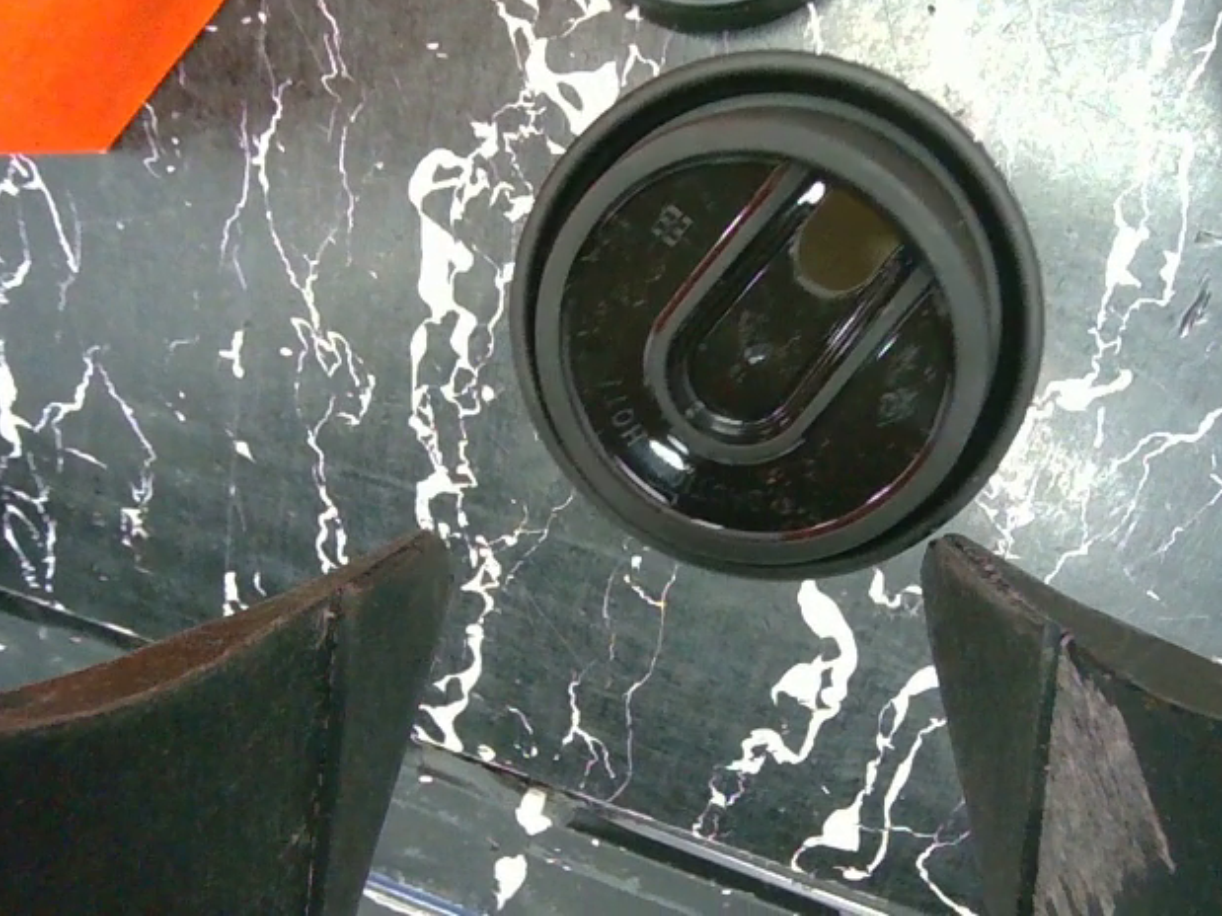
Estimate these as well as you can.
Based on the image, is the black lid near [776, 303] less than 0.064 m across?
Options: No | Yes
No
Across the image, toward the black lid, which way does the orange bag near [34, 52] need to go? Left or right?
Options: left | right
right
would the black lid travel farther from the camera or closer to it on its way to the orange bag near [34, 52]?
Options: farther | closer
farther
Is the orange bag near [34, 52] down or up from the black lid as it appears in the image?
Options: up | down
up
